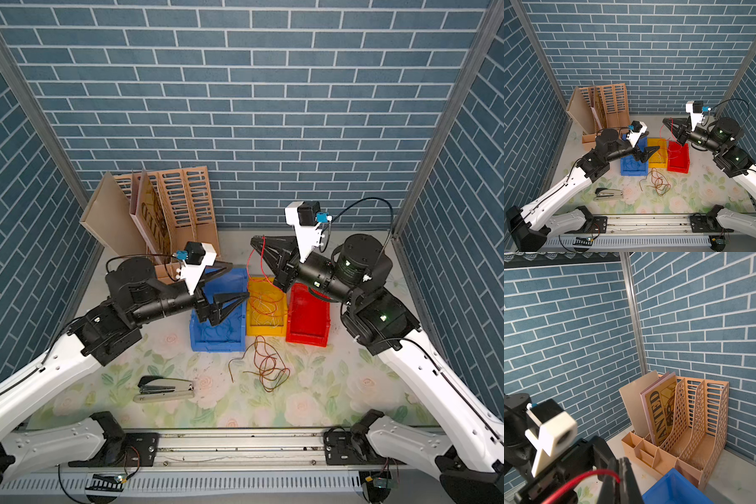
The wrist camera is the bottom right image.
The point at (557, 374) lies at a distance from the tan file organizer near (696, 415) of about 631 millimetres.
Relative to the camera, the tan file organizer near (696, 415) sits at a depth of 605 millimetres.
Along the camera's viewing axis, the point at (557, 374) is 636 millimetres out.
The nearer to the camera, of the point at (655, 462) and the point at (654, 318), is the point at (655, 462).
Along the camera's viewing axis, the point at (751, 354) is 486 millimetres out.
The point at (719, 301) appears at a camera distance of 501 millimetres.
